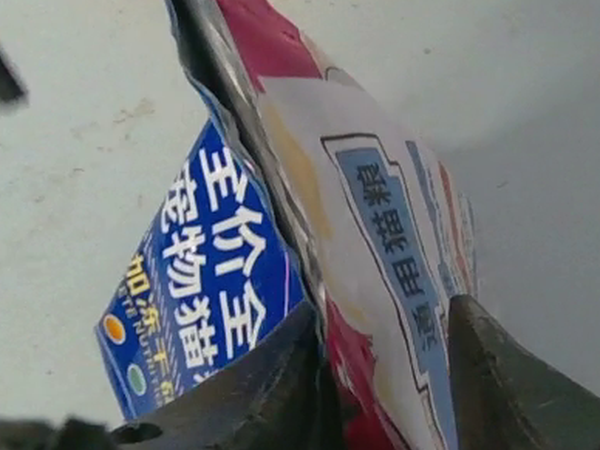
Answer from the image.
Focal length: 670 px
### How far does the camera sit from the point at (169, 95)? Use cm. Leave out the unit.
41.2

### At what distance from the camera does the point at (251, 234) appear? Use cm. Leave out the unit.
19.5

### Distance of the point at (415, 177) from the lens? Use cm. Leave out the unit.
20.5

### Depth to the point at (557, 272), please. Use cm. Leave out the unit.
44.3

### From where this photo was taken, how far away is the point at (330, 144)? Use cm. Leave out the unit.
16.7

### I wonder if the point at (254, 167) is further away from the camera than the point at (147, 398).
no

